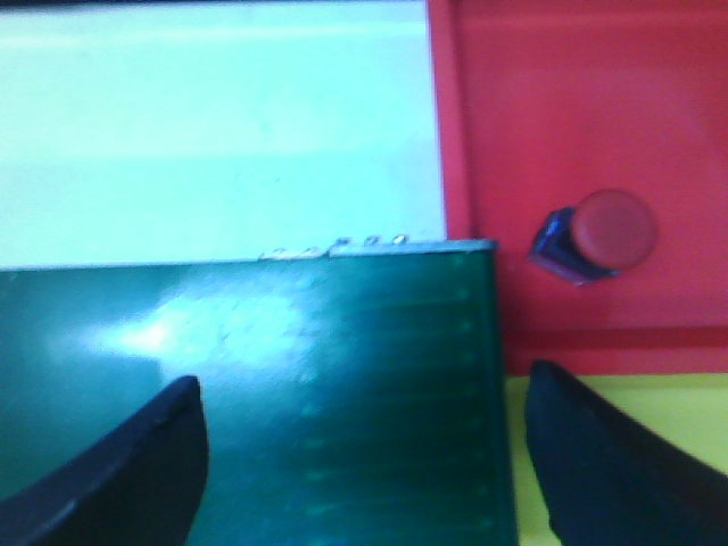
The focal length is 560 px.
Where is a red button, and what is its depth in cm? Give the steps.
Position in the image: (612, 224)
Opposite edges: (571, 229), (656, 229)
Size in the image = 656 - 571 = 85 px
Physical size ≈ 3.7 cm
Distance from the camera = focal length · physical size / size in the image = 560 · 3.7 / 85 = 24.4 cm
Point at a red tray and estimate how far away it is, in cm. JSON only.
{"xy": [570, 99], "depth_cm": 34.4}
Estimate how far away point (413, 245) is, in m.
0.26
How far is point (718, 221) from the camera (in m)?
0.33
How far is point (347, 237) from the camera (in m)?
0.34
